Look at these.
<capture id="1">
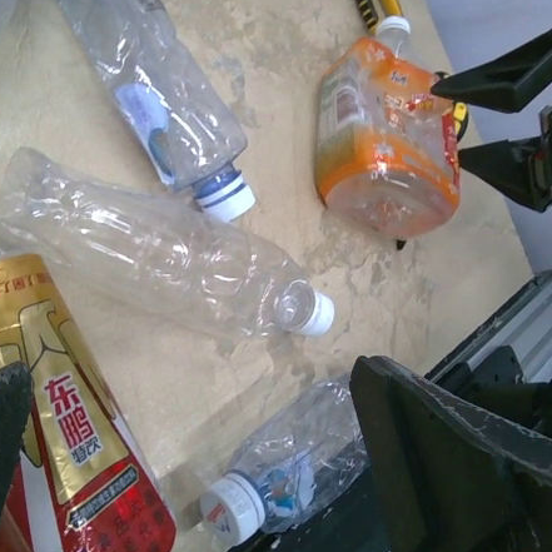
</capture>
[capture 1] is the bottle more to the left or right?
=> Left
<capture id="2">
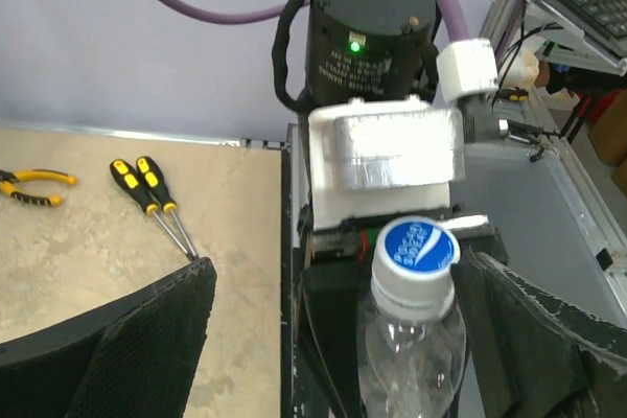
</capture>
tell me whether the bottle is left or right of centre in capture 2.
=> Right
